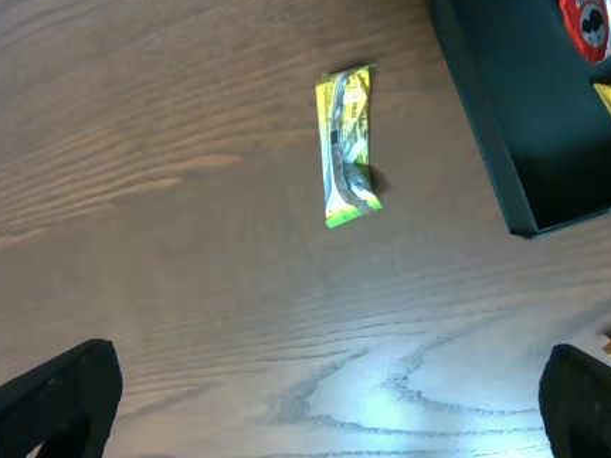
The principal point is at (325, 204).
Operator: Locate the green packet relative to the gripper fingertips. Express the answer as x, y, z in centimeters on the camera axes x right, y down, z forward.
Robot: 1.4, -12.0, 25.2
